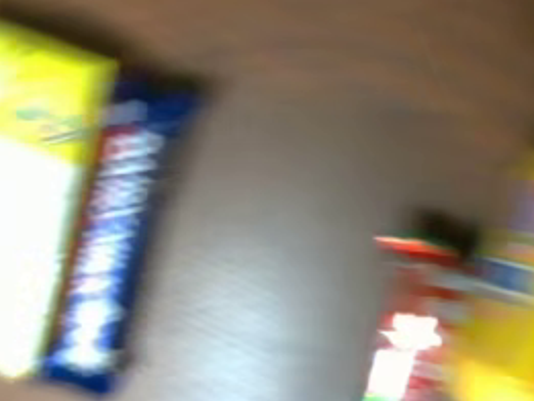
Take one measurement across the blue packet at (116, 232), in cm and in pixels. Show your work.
Actual size: about 13.7 cm
Opposite edges: (76, 382), (157, 86)
Apparent size = sqrt((157 - 76)^2 + (382 - 86)^2) = 307 px
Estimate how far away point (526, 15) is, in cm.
24.5
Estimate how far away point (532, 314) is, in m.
0.21
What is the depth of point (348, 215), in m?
0.28
